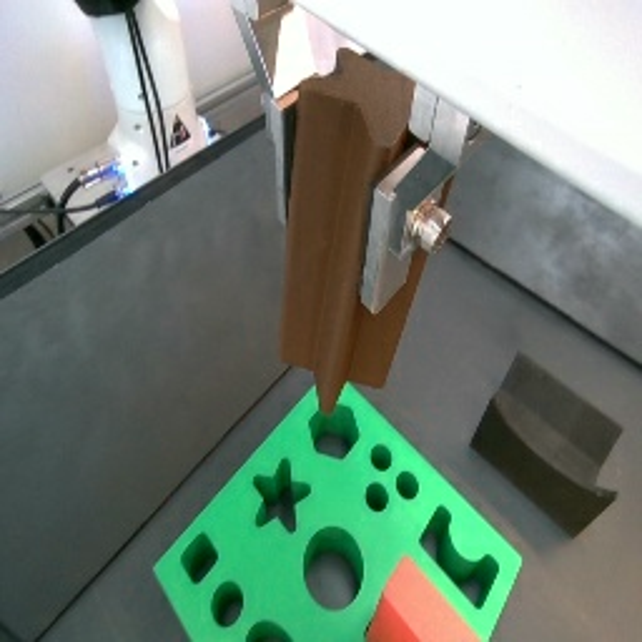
camera range to the board located at [339, 540]: 15 inches.
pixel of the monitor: Not visible.
the star-shaped cut-out z-depth: 16 inches.
the fixture located at [545, 432] depth: 18 inches.
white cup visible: No.
